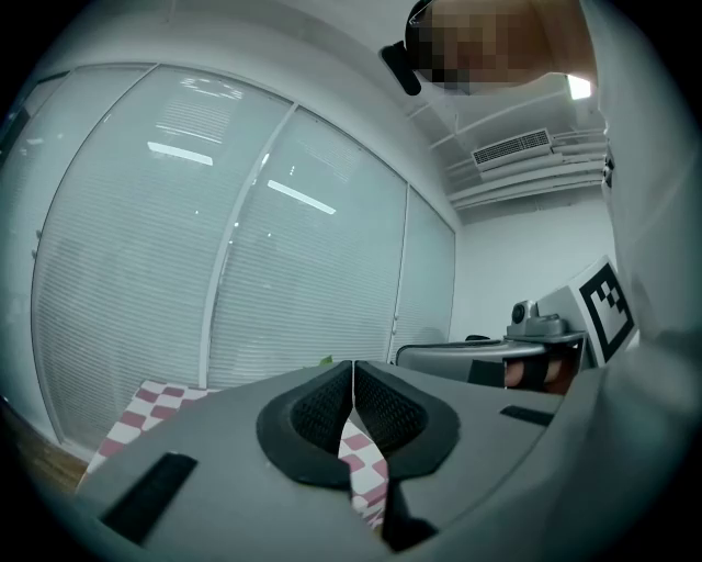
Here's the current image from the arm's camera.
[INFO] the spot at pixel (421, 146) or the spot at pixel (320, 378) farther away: spot at pixel (421, 146)
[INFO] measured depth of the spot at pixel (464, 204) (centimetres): 192.3
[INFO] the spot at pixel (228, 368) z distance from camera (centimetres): 56.0
